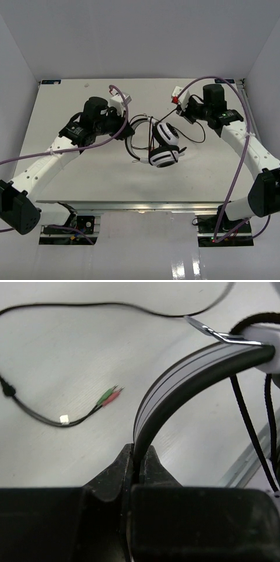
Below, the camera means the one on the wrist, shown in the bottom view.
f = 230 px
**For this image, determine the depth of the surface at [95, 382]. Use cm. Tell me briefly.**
The depth is 37.2 cm.

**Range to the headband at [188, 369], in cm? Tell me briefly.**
10.8 cm.

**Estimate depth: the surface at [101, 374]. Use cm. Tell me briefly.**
Approximately 37.7 cm.

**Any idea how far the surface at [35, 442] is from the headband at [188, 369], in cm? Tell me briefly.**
Estimated: 29.0 cm.

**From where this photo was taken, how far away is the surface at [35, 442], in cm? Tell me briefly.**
The camera is 33.4 cm from the surface at [35, 442].

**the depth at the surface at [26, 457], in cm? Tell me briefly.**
I'd say 32.8 cm.

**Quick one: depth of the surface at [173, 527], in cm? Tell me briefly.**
The surface at [173, 527] sits about 3.0 cm away.

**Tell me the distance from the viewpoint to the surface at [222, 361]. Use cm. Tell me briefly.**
Estimated at 9.6 cm.

